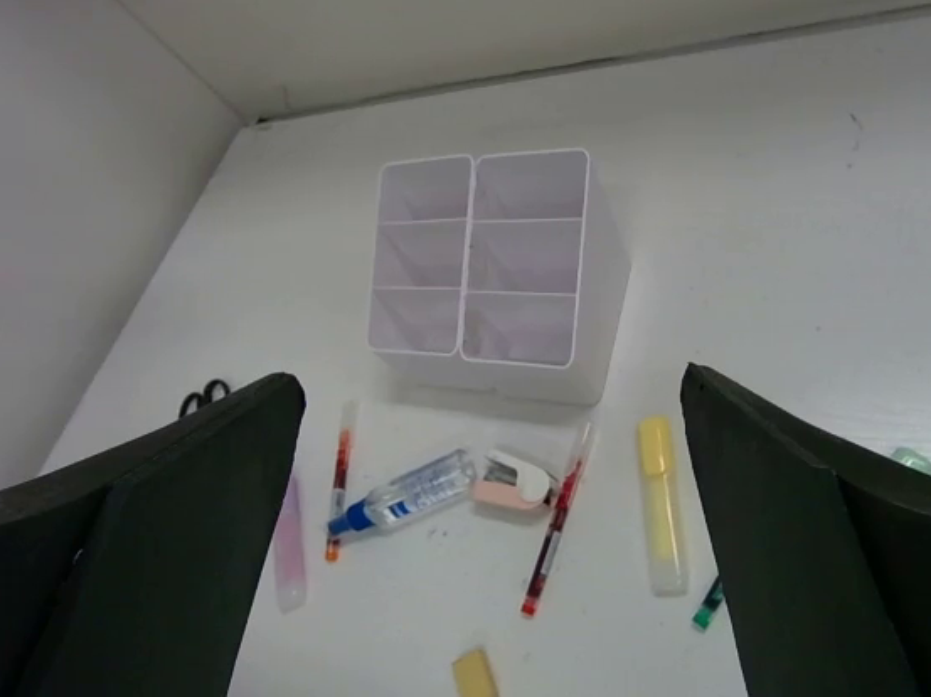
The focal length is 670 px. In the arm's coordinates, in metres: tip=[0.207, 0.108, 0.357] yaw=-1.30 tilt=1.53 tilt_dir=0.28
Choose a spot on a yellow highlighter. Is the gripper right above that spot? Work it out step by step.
Yellow highlighter: at (669, 563)
Where the gripper would land: (734, 642)
Offset right in the picture ≈ -0.032 m
Offset up in the picture ≈ 0.050 m
Picture right, in the arm's axes = (cos(yaw), sin(yaw)) = (cos(-1.30), sin(-1.30)) = (0.267, -0.964)
Picture up, in the arm's axes = (-sin(yaw), cos(yaw)) = (0.964, 0.267)
Move = offset right × picture right + offset up × picture up = -0.032 × (0.267, -0.964) + 0.050 × (0.964, 0.267) = (0.040, 0.044) m
Target = tip + move = (0.207, 0.108) + (0.040, 0.044) = (0.247, 0.152) m
Length of the move = √(0.040² + 0.044²) = 0.059 m
Lined up (within 0.02 m)? 0.059 ≥ 0.02, so no
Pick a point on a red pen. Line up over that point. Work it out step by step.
Red pen: at (583, 445)
Where the gripper would land: (734, 642)
Offset right in the picture ≈ -0.083 m
Offset up in the picture ≈ 0.142 m
Picture right, in the arm's axes = (cos(yaw), sin(yaw)) = (cos(-1.30), sin(-1.30)) = (0.267, -0.964)
Picture up, in the arm's axes = (-sin(yaw), cos(yaw)) = (0.964, 0.267)
Move = offset right × picture right + offset up × picture up = -0.083 × (0.267, -0.964) + 0.142 × (0.964, 0.267) = (0.115, 0.118) m
Target = tip + move = (0.207, 0.108) + (0.115, 0.118) = (0.322, 0.226) m
Length of the move = √(0.115² + 0.118²) = 0.165 m
Lined up to begin with (within 0.02 m)? 0.165 ≥ 0.02, so no
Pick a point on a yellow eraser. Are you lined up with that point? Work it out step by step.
Yellow eraser: at (478, 670)
Where the gripper would land: (734, 642)
Offset right in the picture ≈ -0.165 m
Offset up in the picture ≈ -0.005 m
Picture right, in the arm's axes = (cos(yaw), sin(yaw)) = (cos(-1.30), sin(-1.30)) = (0.267, -0.964)
Picture up, in the arm's axes = (-sin(yaw), cos(yaw)) = (0.964, 0.267)
Move = offset right × picture right + offset up × picture up = -0.165 × (0.267, -0.964) + (-0.005) × (0.964, 0.267) = (-0.049, 0.158) m
Target = tip + move = (0.207, 0.108) + (-0.049, 0.158) = (0.158, 0.266) m
Length of the move = √((-0.049)² + 0.158²) = 0.165 m
Lined up (within 0.02 m)? 0.165 ≥ 0.02, so no
